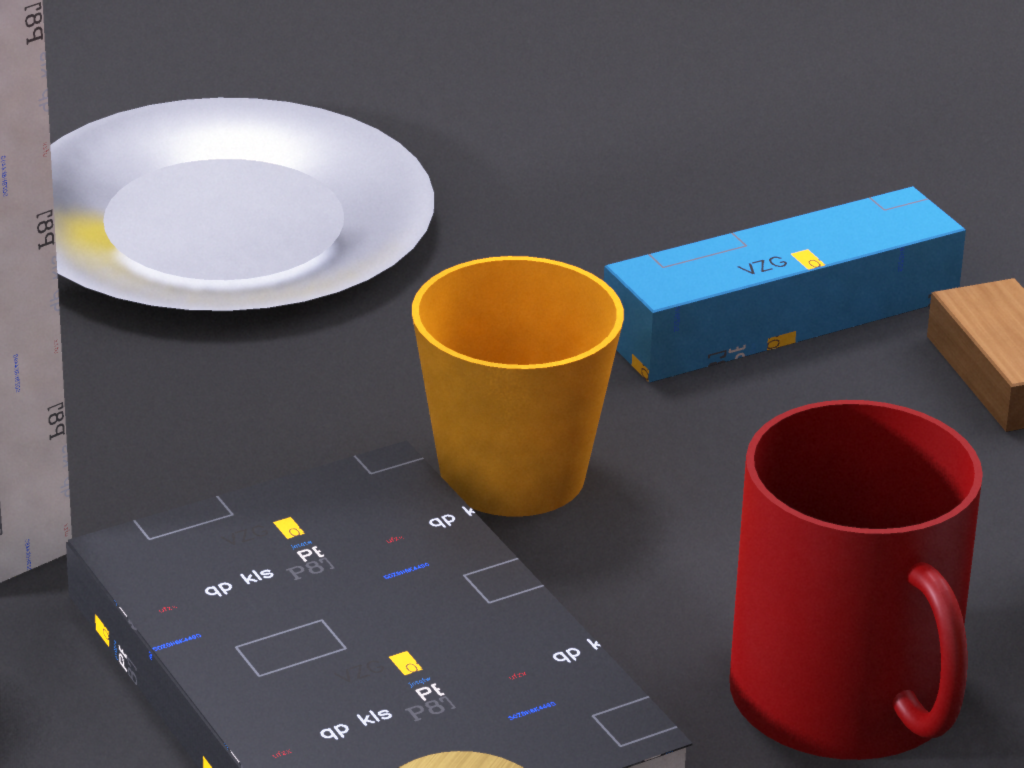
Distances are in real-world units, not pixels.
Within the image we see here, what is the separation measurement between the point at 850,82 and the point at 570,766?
623mm

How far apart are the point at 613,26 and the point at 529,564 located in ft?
1.627

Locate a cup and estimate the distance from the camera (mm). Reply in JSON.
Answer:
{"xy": [515, 411], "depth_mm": 1452}

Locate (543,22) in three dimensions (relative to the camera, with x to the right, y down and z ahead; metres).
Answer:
(0.017, -0.196, 1.880)

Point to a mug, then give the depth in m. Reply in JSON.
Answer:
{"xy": [851, 597], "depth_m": 1.319}

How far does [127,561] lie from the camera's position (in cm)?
141.1

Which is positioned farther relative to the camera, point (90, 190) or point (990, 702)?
point (90, 190)

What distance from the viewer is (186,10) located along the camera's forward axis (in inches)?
74.07

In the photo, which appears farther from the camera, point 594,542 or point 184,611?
point 594,542

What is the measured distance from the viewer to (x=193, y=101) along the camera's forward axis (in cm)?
176.6

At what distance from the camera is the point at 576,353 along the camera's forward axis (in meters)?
1.514

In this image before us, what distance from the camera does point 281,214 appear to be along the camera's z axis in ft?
5.558

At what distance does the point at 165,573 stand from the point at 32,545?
73 millimetres

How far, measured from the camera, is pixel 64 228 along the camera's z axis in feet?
5.461

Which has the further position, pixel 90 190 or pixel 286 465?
pixel 90 190

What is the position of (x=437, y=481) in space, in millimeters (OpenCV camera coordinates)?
(-31, 41, 1464)

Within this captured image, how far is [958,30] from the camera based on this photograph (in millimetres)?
1884

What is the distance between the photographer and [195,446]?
153.2cm

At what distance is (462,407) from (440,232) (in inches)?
9.71
